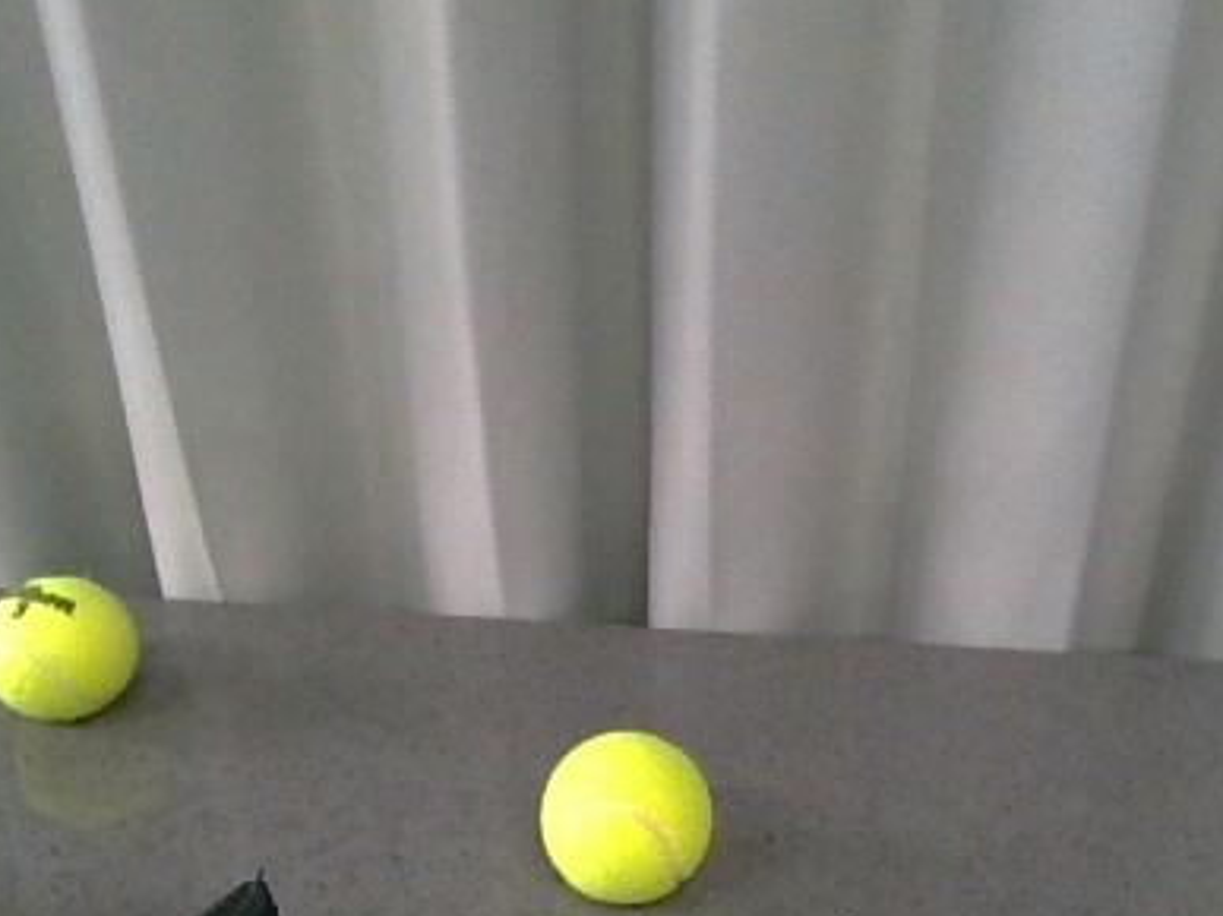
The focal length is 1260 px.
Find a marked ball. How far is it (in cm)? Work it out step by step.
Location: (55, 645)
Endpoints: (58, 579), (58, 721)
Size in the image = 721 - 579 = 142 px
Physical size ≈ 6.7 cm
Distance = focal length · physical size / size in the image = 1260 · 6.7 / 142 = 59.5 cm
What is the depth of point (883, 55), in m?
0.565
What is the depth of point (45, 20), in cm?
54.3
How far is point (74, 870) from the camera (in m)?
0.520
